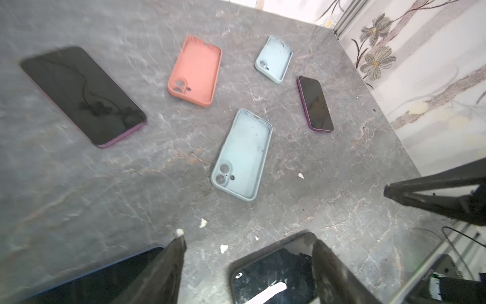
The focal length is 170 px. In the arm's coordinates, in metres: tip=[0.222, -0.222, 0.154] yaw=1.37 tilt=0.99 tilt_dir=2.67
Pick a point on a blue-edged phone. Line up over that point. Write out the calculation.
Blue-edged phone: pixel (100, 278)
Where the gripper would land: (202, 245)
Offset right in the picture ~ -0.097 m
Offset up in the picture ~ -0.026 m
Picture right, in the arm's axes = (cos(yaw), sin(yaw)) = (cos(1.37), sin(1.37)) = (0.199, 0.980)
Picture up, in the arm's axes = (-sin(yaw), cos(yaw)) = (-0.980, 0.199)
Move = offset right * picture right + offset up * picture up = -0.097 * (0.199, 0.980) + (-0.026) * (-0.980, 0.199) = (0.006, -0.100) m
Goal = tip + move = (0.222, -0.222) + (0.006, -0.100) = (0.228, -0.322) m
Length of the move = sqrt(0.006**2 + (-0.100)**2) = 0.100 m
Lined up to begin with (within 0.02 m)? 0.100 >= 0.02, so no
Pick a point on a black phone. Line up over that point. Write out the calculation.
Black phone: pixel (273, 273)
Where the gripper would land: (202, 245)
Offset right in the picture ~ 0.100 m
Offset up in the picture ~ -0.034 m
Picture right, in the arm's axes = (cos(yaw), sin(yaw)) = (cos(1.37), sin(1.37)) = (0.199, 0.980)
Picture up, in the arm's axes = (-sin(yaw), cos(yaw)) = (-0.980, 0.199)
Move = offset right * picture right + offset up * picture up = 0.100 * (0.199, 0.980) + (-0.034) * (-0.980, 0.199) = (0.053, 0.091) m
Goal = tip + move = (0.222, -0.222) + (0.053, 0.091) = (0.275, -0.131) m
Length of the move = sqrt(0.053**2 + 0.091**2) = 0.105 m
Lined up to begin with (within 0.02 m)? 0.105 >= 0.02, so no
